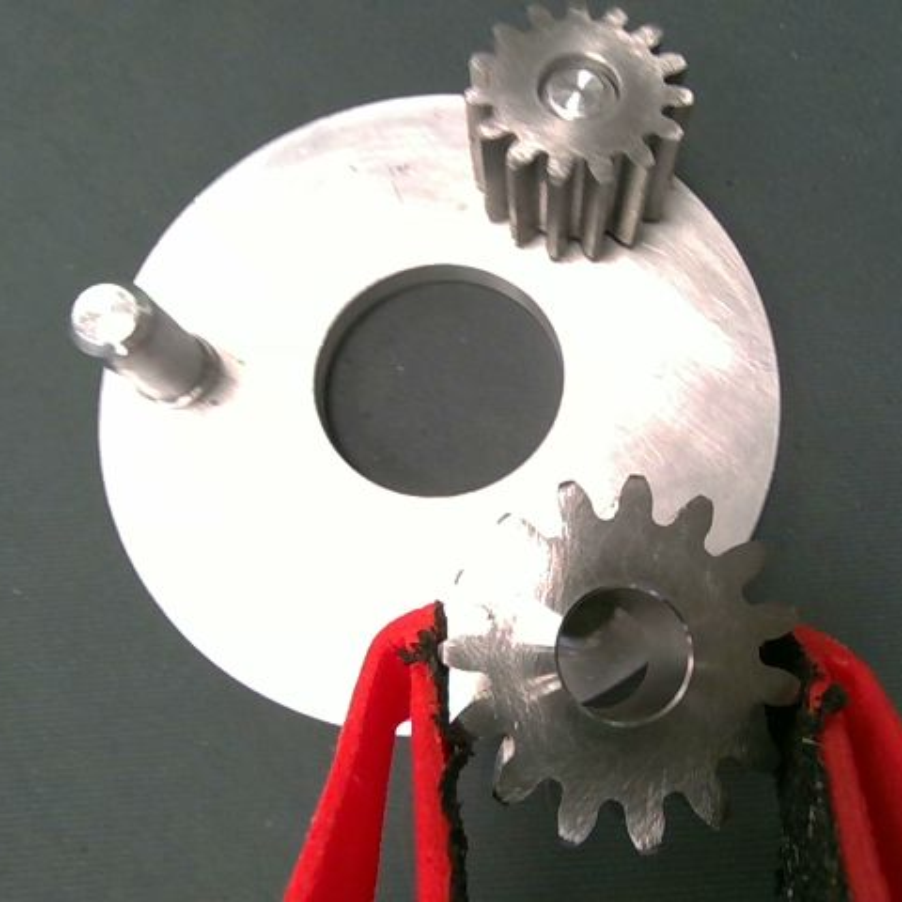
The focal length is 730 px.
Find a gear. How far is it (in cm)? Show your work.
Pixel: (575, 111)
Edges: (470, 131), (683, 131)
Size in the image = 683 − 470 = 213 px
Physical size ≈ 3.7 cm
Depth = focal length × physical size ÷ size in the image = 730 × 3.7 ÷ 213 = 12.7 cm
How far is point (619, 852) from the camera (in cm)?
12.8
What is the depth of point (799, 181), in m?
0.164
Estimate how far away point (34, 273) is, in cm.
15.6
